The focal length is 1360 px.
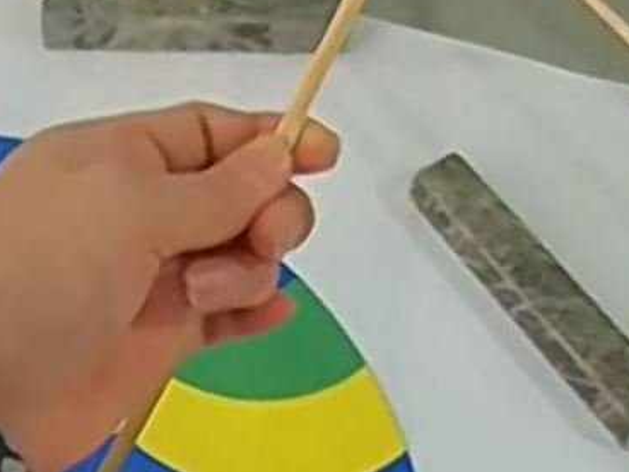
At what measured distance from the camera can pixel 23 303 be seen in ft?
0.966

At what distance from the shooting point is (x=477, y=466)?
2.273 feet

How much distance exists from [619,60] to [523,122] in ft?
0.237

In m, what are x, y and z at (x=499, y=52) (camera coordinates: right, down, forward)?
(0.110, -0.110, 0.815)

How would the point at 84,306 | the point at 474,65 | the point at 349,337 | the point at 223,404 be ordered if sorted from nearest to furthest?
the point at 84,306 < the point at 223,404 < the point at 349,337 < the point at 474,65

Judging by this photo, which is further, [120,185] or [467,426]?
[467,426]

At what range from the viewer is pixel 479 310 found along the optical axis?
733 millimetres

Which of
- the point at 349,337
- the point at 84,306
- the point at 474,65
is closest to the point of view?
the point at 84,306

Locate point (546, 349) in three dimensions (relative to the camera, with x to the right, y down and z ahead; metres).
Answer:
(0.117, 0.058, 0.696)

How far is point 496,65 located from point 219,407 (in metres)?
0.291

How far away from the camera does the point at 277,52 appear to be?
2.636 ft

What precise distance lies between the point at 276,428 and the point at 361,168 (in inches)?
7.10

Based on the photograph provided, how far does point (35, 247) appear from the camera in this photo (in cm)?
29.8

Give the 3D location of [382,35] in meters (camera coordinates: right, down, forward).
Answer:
(0.040, -0.120, 0.813)

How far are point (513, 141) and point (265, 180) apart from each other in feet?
1.500

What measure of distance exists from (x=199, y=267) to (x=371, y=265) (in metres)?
0.418

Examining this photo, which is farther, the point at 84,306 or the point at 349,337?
the point at 349,337

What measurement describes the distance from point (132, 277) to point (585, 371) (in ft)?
1.369

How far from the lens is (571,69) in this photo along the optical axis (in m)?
0.811

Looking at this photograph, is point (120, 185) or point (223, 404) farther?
point (223, 404)

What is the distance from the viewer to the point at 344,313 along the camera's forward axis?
73.6 centimetres

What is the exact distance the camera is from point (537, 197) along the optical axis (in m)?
0.766

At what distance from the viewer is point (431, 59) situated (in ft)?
2.639
